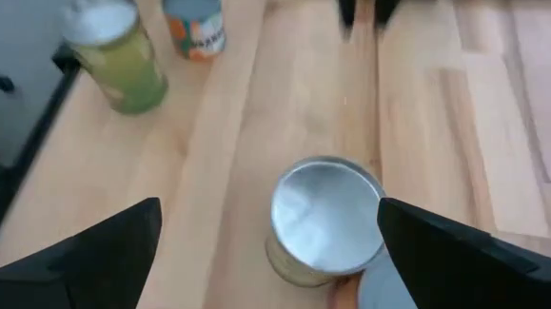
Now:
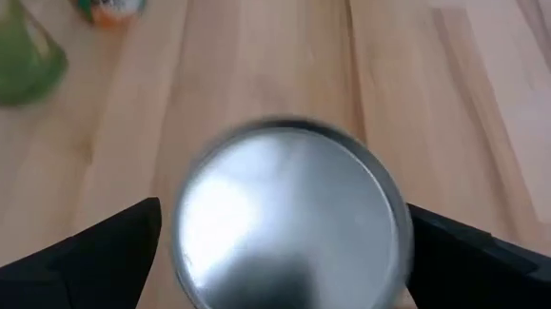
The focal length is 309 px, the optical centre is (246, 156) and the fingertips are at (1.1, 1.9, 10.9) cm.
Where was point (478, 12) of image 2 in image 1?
[475, 75]
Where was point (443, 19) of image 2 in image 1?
[448, 77]
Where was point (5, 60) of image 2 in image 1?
[140, 85]
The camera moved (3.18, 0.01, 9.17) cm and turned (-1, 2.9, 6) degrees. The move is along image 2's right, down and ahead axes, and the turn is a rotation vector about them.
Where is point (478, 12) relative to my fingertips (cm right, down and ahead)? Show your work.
In image 1: (475, 75)
Lens distortion: small
Without the rotation = (475, 75) rotated by (1, -2.9, -6) degrees = (443, 50)
Parallax in y = 50 - 12 = 38 px
Pixels from centre = 50 - 156 = -106 px
Depth = (focal length * move down - pixels from centre * move ahead) / parallax = (309 * 0.01 - (-106) * 9.17) / 38 = (3.09 - (-972.02)) / 38 = 975.11 / 38 = 25.7 cm
Right of the camera ~ 19.6 cm
Down from the camera ~ -12.1 cm
From the fingertips = (right, down, depth) - fingertips = (19.6, -12.1, 25.7) - (1.1, 1.9, 10.9) = (18.5, -14.0, 14.8) cm
Between the fingers? no
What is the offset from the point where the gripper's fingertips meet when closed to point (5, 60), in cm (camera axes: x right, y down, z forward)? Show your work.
In image 1: (140, 85)
Lens distortion: small
Without the rotation = (140, 85) rotated by (1, -2.9, -6) degrees = (114, 90)
Parallax in x = 114 - 5 = 109 px
Pixels from centre = 114 - 246 = -132 px
Depth = (focal length * move right - pixels from centre * move ahead) / parallax = (309 * 3.18 - (-132) * 9.17) / 109 = (982.62 - (-1210.44)) / 109 = 2193.06 / 109 = 20.1 cm
Right of the camera ~ -15.9 cm
Down from the camera ~ -6.4 cm
From the fingertips = (right, down, depth) - fingertips = (-15.9, -6.4, 20.1) - (1.1, 1.9, 10.9) = (-17.0, -8.3, 9.2) cm
Between the fingers? no
